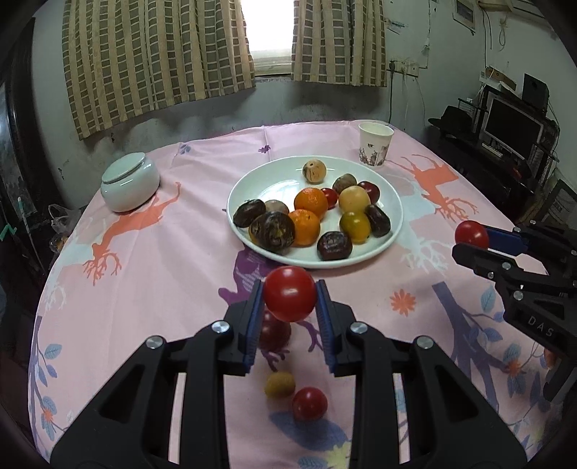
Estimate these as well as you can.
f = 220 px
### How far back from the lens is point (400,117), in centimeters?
105.3 cm

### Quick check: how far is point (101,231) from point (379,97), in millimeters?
1292 mm

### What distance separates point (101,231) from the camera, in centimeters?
31.9 cm

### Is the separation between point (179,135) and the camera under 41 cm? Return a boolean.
false

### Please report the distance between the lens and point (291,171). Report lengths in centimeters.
39.5 cm

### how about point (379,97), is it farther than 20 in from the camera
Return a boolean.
true

